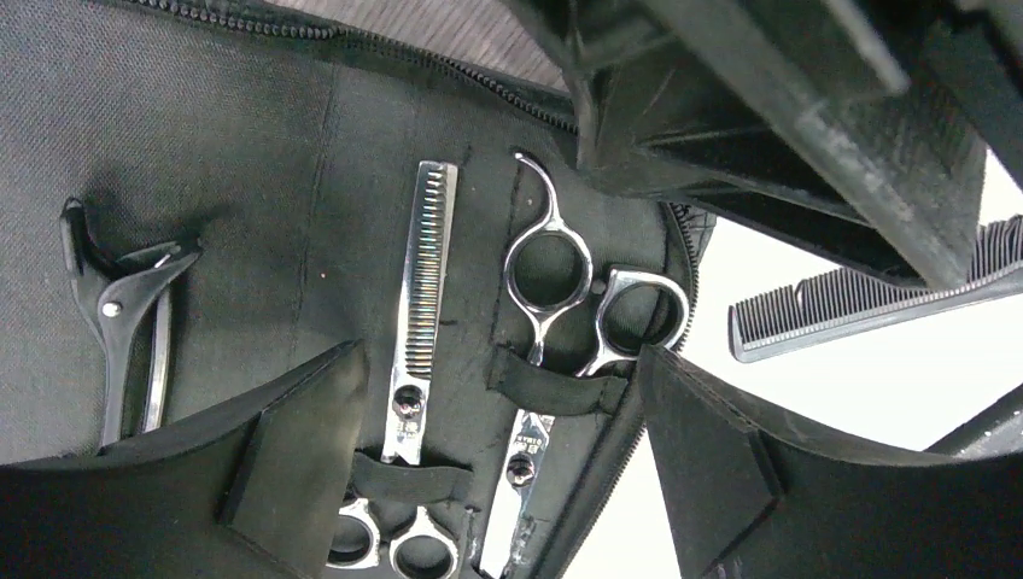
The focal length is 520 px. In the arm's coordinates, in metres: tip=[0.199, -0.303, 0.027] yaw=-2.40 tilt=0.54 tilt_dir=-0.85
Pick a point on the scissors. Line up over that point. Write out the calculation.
Scissors: at (509, 525)
Spot straight below the gripper: (500, 345)
Offset right in the image ≈ 0.002 m
Offset up in the image ≈ -0.070 m
Image right, in the arm's axes = (cos(yaw), sin(yaw)) = (cos(-2.40), sin(-2.40)) = (-0.737, -0.675)
Image up, in the arm's axes = (-sin(yaw), cos(yaw)) = (0.675, -0.737)
Move = offset right · image right + offset up · image up = 0.002 · (-0.737, -0.675) + (-0.070) · (0.675, -0.737) = (-0.049, 0.050) m
New position = tip + move = (0.199, -0.303) + (-0.049, 0.050) = (0.150, -0.253) m
Length of the move = √((-0.049)² + 0.050²) = 0.070 m
Lined up already (within 0.02 m)? 0.070 ≥ 0.02, so no
